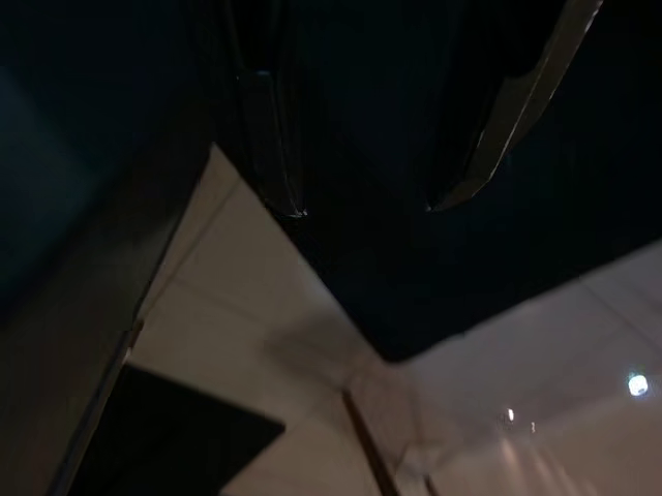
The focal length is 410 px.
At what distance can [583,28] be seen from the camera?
0.061m

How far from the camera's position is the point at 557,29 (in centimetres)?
6.2

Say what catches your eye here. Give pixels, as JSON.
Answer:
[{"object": "tiled floor", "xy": [497, 394]}]

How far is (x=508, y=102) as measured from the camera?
0.070 m

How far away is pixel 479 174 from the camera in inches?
3.38

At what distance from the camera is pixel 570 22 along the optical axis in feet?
0.200

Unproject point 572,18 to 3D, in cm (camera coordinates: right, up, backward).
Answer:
(3.6, 3.6, -6.1)

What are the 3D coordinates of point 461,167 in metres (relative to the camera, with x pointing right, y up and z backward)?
(0.027, 0.019, -0.085)

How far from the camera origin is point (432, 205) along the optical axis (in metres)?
0.105

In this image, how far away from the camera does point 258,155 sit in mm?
82

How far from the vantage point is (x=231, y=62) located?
0.066 m
